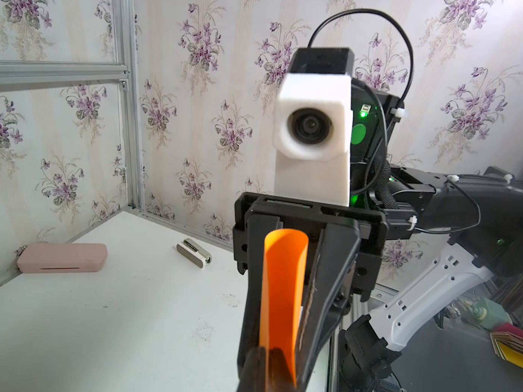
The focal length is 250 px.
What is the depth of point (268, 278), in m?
0.093
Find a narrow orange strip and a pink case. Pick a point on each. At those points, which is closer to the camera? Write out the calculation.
Narrow orange strip: pixel (285, 239), depth ≈ 9.6 cm
Pink case: pixel (44, 258), depth ≈ 57.9 cm
Comparison: 9.6 < 57.9
Closer: narrow orange strip
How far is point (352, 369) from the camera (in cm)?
50.2
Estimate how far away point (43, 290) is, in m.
0.545
